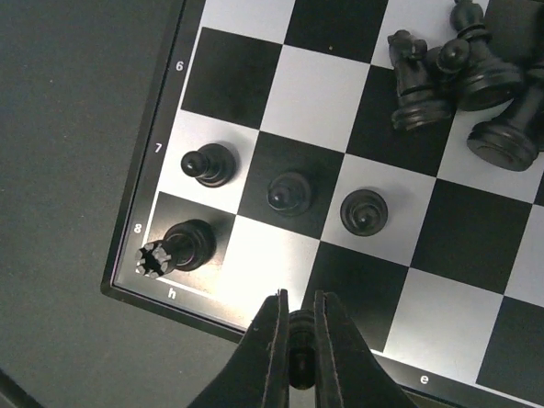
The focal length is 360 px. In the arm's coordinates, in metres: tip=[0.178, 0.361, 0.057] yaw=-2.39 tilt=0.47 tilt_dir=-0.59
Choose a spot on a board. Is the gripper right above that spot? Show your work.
Board: at (464, 297)
Where the gripper would land: (304, 302)
Gap right in the image ≈ 0.052 m
Gap up in the image ≈ -0.003 m
Image right, in the arm's axes = (cos(yaw), sin(yaw)) = (cos(-2.39), sin(-2.39)) = (-0.731, -0.683)
Image up, in the arm's axes = (-sin(yaw), cos(yaw)) = (0.683, -0.731)
Move = gap right × image right + gap up × image up = 0.052 × (-0.731, -0.683) + (-0.003) × (0.683, -0.731) = (-0.040, -0.033) m
Goal = tip + move = (0.178, 0.361) + (-0.040, -0.033) = (0.138, 0.328) m
Distance to move = √((-0.040)² + (-0.033)²) = 0.052 m
Lined up (within 0.02 m)? 0.052 ≥ 0.02, so no
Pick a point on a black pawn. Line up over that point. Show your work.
Black pawn: at (211, 164)
Where the gripper would land: (304, 302)
Gap right in the image ≈ -0.032 m
Gap up in the image ≈ 0.042 m
Image right, in the arm's axes = (cos(yaw), sin(yaw)) = (cos(-2.39), sin(-2.39)) = (-0.731, -0.683)
Image up, in the arm's axes = (-sin(yaw), cos(yaw)) = (0.683, -0.731)
Move = gap right × image right + gap up × image up = -0.032 × (-0.731, -0.683) + 0.042 × (0.683, -0.731) = (0.052, -0.009) m
Goal = tip + move = (0.178, 0.361) + (0.052, -0.009) = (0.230, 0.352) m
Distance to move = √(0.052² + (-0.009)²) = 0.053 m
Lined up before the move (within 0.02 m)? 0.053 ≥ 0.02, so no
